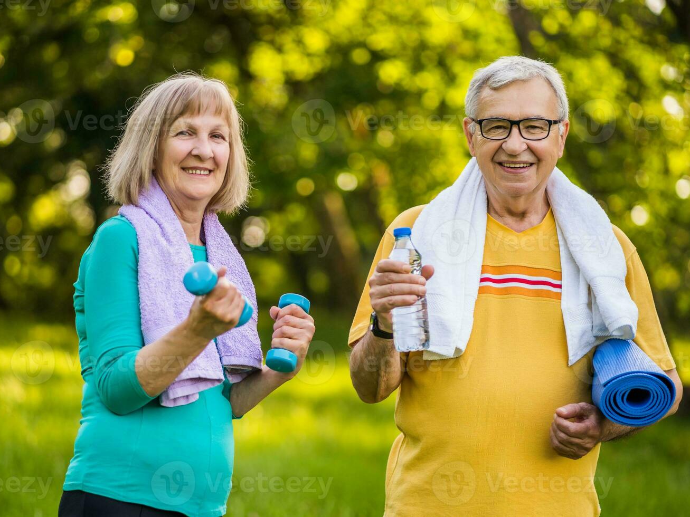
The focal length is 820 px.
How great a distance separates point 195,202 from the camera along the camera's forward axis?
2.73 meters

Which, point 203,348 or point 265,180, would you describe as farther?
point 265,180

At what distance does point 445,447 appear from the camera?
2732mm

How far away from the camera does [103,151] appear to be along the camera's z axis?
13000mm

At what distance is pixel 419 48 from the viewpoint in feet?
41.4

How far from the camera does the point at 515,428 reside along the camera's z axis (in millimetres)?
2731

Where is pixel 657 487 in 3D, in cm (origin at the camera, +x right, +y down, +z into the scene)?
(260, 191, 680)

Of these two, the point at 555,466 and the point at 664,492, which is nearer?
the point at 555,466

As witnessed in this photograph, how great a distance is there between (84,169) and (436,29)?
6.87m

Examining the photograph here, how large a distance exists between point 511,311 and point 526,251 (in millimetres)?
237

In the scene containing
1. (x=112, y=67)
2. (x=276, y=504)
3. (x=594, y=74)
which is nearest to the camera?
(x=276, y=504)

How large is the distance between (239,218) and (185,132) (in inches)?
485

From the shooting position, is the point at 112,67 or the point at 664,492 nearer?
the point at 664,492

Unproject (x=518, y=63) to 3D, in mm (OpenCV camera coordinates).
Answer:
(617, -695, 2906)

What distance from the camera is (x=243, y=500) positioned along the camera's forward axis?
5684mm

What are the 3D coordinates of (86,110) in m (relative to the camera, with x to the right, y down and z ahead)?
(-3.91, -2.24, 12.41)

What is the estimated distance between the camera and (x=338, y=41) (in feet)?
43.7

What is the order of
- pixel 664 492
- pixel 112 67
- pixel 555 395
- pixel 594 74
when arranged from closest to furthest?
pixel 555 395 → pixel 664 492 → pixel 594 74 → pixel 112 67

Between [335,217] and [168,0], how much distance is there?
616cm

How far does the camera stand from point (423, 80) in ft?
39.9

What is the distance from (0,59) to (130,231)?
28.1 feet

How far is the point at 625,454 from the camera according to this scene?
789 cm

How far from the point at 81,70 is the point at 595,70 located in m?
6.74
